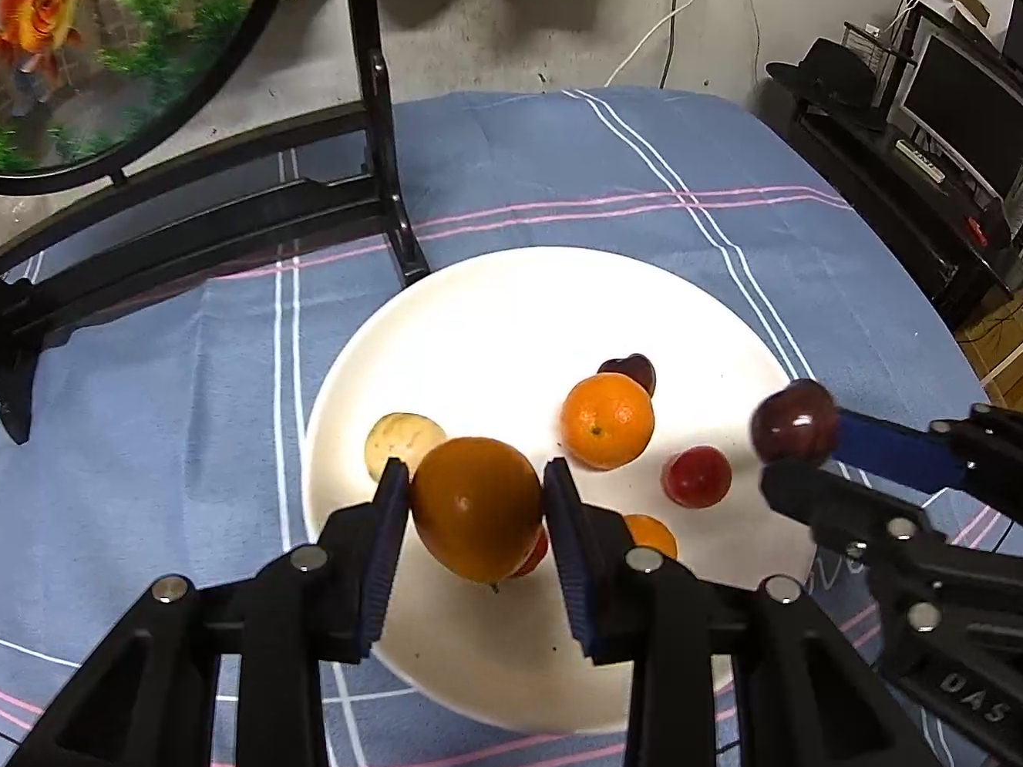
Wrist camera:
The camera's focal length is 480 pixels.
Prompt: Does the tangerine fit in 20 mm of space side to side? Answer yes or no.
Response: No

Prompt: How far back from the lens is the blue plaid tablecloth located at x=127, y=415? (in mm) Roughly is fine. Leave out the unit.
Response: 244

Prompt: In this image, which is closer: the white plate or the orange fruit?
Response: orange fruit

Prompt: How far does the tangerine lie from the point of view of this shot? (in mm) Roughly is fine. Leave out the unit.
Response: 206

